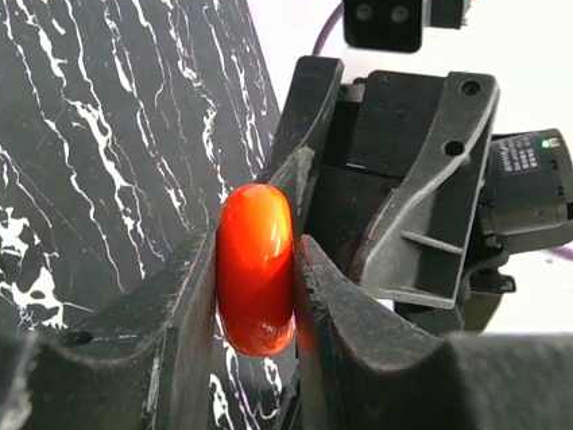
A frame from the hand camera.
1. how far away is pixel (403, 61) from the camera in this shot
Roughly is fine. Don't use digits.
Sixty-nine centimetres.
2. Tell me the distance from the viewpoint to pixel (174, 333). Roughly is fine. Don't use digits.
Eight centimetres.
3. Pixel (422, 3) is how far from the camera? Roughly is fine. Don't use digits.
Twenty-five centimetres.
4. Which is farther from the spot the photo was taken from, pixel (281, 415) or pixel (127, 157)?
Pixel (281, 415).
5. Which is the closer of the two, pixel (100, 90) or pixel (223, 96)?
Pixel (100, 90).
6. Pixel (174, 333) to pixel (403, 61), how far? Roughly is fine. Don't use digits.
Sixty-seven centimetres.
